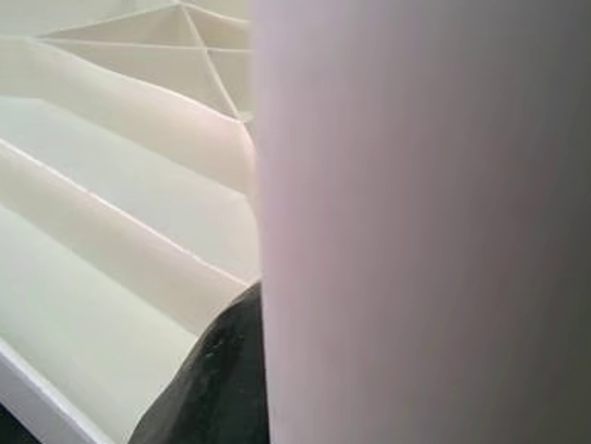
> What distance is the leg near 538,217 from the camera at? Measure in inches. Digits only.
1.8
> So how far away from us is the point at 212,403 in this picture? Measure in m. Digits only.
0.062
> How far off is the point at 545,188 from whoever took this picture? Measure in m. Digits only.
0.046
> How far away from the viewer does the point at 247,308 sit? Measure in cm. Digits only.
7.1
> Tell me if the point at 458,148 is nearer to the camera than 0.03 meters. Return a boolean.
False
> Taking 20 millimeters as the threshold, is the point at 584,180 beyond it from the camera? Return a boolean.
True
